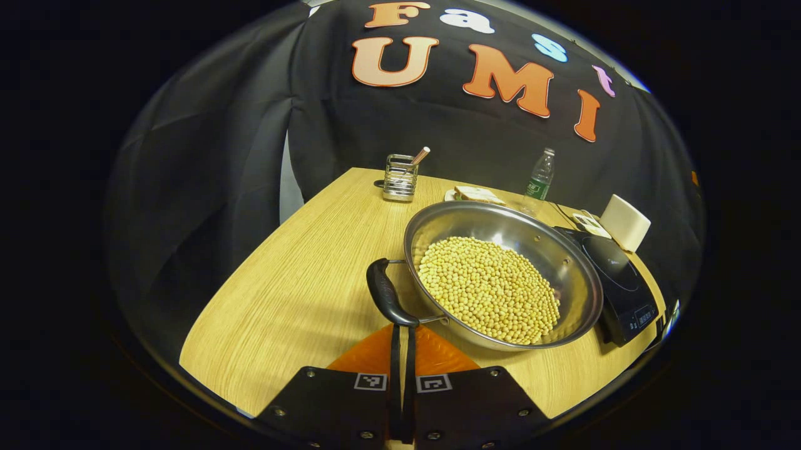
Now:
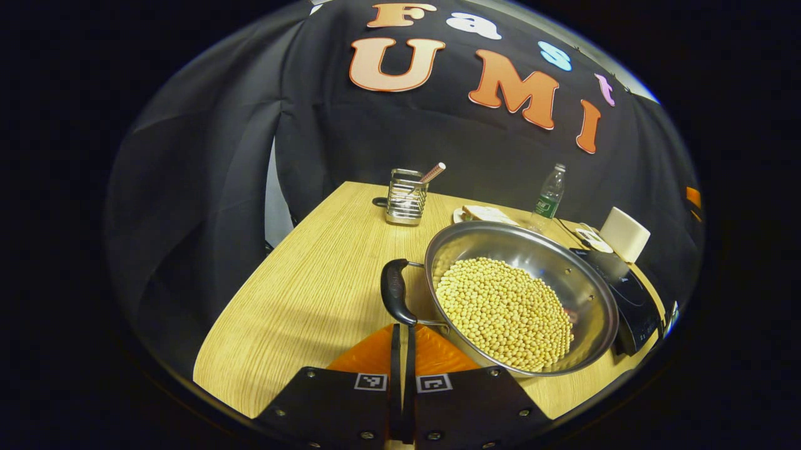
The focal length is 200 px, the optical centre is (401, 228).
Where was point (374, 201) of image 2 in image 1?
[375, 183]
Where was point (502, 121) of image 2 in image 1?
[497, 110]
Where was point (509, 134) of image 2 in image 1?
[504, 122]
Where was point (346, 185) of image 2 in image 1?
[352, 170]
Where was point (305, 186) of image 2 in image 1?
[316, 172]
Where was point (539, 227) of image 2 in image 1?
[531, 208]
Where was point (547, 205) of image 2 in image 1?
[537, 187]
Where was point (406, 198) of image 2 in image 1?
[401, 179]
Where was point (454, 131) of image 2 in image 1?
[450, 121]
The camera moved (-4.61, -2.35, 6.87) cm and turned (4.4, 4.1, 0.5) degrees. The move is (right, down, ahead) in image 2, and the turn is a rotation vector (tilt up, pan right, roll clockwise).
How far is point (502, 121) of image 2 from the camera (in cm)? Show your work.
Same point in image 1: (497, 110)
Lens distortion: too large to triangulate
Depth by eye: about 52.4 cm
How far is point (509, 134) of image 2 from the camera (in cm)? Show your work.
Same point in image 1: (504, 122)
Lens distortion: too large to triangulate
Depth by eye: about 54.6 cm
